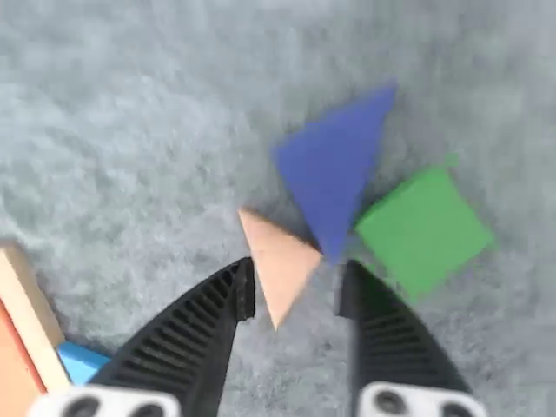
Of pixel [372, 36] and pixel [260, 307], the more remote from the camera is pixel [260, 307].
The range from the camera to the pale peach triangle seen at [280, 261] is 0.149 meters.
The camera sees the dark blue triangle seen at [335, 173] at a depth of 0.141 meters.
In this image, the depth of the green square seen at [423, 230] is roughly 0.139 meters.
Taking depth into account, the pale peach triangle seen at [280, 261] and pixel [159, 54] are 0.087 meters apart.
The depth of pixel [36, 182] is 0.152 meters.
